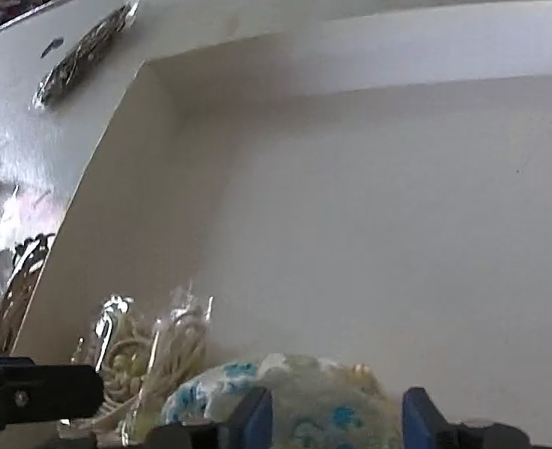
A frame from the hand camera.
Tell me the distance from the viewpoint to point (329, 64). (in inches) A rough figure will do.
around 13 inches
If you measured from the camera, how much farther would point (432, 17) be than point (463, 366)? (in inches) A rough figure will do.
around 3 inches
Now find how far point (27, 10) is from point (8, 309). (in inches) A rough figure will do.
around 44 inches
How far away does point (27, 10) sit from the point where this was shot? (in inches) A rough figure will do.
around 47 inches
Is point (347, 429) less than 4.5 inches out from the lens? Answer yes or no.
no
How far into the scene is point (8, 309), counting from the camera? (in inches) A rough figure will do.
around 12 inches
From this vantage point, how far off is point (114, 253)? (in inches) A rough figure will do.
around 12 inches
